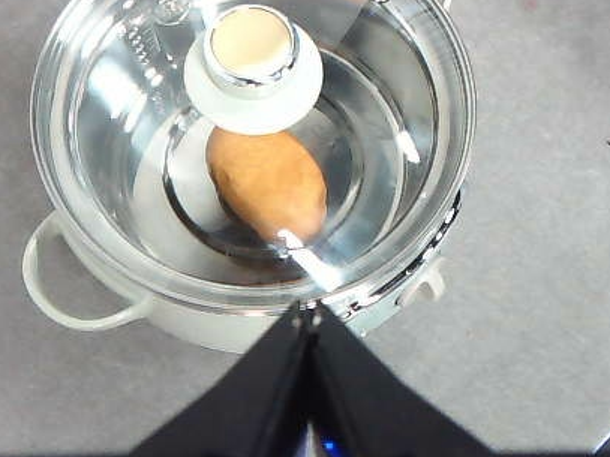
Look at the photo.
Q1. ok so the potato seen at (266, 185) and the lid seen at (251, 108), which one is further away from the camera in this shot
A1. Probably the potato.

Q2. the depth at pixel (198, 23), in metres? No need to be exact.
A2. About 0.43 m.

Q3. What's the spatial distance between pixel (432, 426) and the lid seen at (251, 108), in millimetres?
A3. Best guess: 260 mm.

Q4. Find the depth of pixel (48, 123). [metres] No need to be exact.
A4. Around 0.37 m.

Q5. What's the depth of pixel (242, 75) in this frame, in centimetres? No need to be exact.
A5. Pixel (242, 75) sits about 31 cm away.

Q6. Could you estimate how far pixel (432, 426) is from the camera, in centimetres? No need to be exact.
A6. I'd estimate 9 cm.

